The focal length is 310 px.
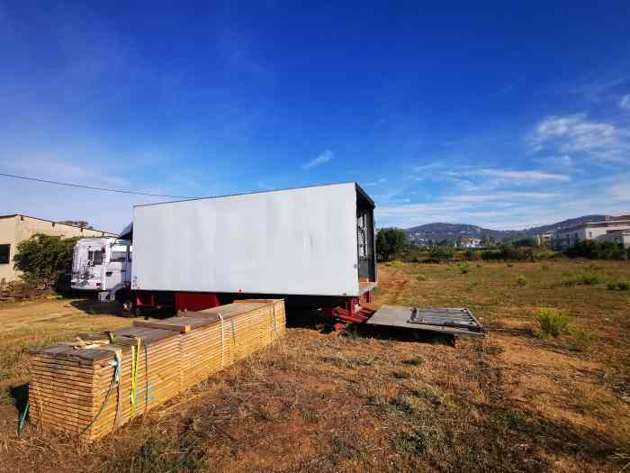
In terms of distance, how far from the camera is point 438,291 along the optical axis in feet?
50.8

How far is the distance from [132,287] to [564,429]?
10.6m

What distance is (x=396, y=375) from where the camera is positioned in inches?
193

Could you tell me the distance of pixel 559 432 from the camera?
10.9 feet

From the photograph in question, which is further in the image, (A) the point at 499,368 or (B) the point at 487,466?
(A) the point at 499,368

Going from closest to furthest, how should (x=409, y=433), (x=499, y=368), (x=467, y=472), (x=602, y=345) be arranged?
(x=467, y=472) < (x=409, y=433) < (x=499, y=368) < (x=602, y=345)

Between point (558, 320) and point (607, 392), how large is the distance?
3.28 m

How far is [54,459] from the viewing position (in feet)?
10.0

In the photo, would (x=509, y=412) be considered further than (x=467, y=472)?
Yes

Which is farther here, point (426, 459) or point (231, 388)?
point (231, 388)

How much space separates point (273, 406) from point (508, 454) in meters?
2.60

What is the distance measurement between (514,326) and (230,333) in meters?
7.42

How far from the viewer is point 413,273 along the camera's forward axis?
27.4m

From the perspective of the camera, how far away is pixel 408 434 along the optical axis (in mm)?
3287

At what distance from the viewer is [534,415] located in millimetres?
3668

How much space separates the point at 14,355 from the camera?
6176 millimetres

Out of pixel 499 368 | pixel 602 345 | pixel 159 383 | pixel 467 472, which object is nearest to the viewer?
pixel 467 472

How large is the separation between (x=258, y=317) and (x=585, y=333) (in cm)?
760

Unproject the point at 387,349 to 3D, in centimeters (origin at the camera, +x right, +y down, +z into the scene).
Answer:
(151, 235, 637)

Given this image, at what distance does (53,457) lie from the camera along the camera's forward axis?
3.08 metres

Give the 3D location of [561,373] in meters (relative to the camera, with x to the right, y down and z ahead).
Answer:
(4.06, 2.26, 5.03)

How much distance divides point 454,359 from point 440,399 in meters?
1.97

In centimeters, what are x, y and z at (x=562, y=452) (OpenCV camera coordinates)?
(243, 212, 300)
